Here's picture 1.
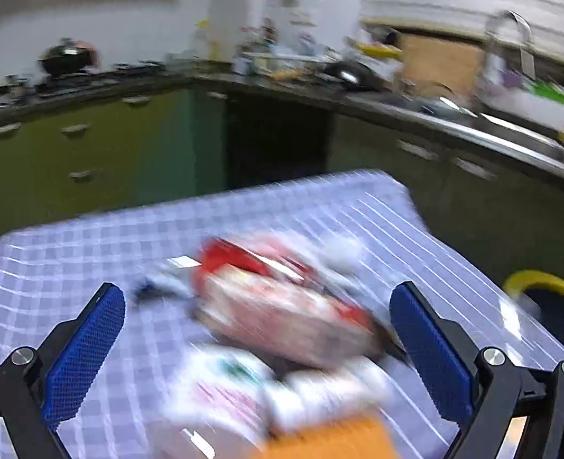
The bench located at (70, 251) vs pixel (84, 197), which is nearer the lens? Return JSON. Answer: {"answer": "bench located at (70, 251)"}
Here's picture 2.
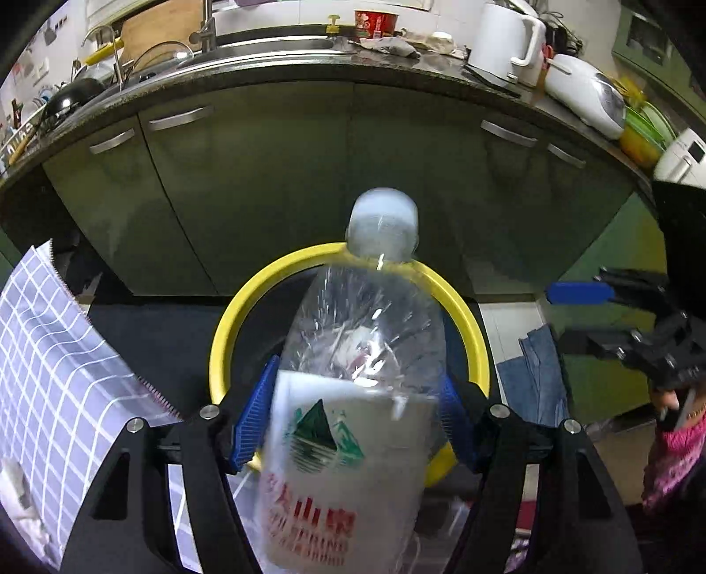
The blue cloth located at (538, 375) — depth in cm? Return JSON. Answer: {"answer_cm": 89}
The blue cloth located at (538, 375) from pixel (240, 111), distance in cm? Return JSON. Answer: {"answer_cm": 129}
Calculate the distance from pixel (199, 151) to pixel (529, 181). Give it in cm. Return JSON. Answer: {"answer_cm": 72}
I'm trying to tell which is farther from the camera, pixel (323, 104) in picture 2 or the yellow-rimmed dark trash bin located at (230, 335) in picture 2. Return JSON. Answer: {"answer": "pixel (323, 104) in picture 2"}
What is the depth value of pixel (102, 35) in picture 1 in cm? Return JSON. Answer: {"answer_cm": 144}
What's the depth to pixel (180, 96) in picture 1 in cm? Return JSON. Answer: {"answer_cm": 149}
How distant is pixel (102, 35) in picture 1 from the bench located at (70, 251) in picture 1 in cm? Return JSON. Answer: {"answer_cm": 176}
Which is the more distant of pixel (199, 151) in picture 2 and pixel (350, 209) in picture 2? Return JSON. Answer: {"answer": "pixel (350, 209) in picture 2"}
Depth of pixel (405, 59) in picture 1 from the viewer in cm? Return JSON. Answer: {"answer_cm": 124}
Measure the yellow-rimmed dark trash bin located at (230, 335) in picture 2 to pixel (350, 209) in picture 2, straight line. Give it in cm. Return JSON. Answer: {"answer_cm": 44}
